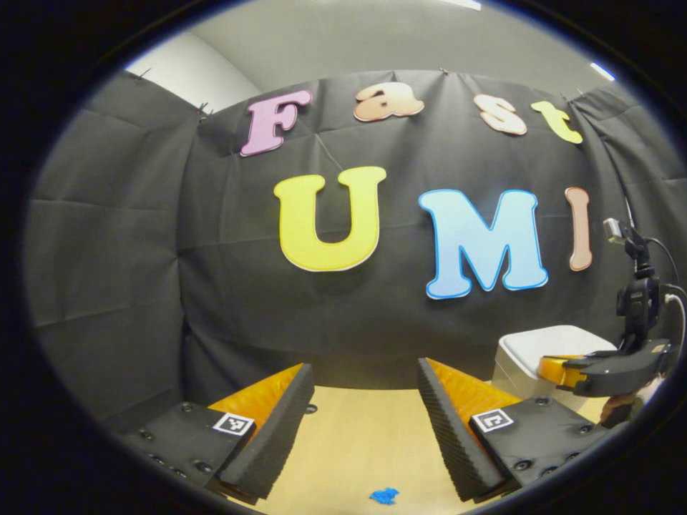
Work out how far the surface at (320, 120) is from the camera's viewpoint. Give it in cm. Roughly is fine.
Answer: 63 cm
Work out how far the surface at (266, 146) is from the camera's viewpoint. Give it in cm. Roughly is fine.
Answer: 68 cm
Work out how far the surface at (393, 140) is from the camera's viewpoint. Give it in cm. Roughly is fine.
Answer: 58 cm
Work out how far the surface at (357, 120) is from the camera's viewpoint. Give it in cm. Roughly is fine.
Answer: 61 cm
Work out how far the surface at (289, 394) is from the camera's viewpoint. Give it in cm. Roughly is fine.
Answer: 10 cm
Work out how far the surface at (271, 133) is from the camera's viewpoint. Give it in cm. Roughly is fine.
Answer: 67 cm
